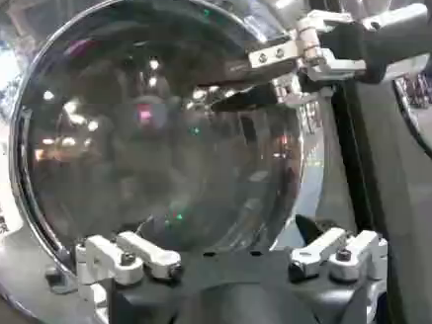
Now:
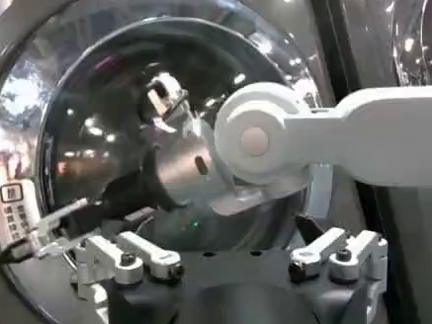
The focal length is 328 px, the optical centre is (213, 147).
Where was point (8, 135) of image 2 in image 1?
out of view
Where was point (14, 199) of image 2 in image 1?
out of view
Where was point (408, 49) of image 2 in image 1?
hidden
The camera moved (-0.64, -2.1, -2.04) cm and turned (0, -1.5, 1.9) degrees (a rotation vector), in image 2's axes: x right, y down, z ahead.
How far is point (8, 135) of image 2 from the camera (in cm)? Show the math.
In image 1: out of view, so can't triangulate
Estimated depth ≈ 39.8 cm
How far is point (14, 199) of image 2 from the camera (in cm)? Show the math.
In image 1: out of view, so can't triangulate
Estimated depth ≈ 40.0 cm
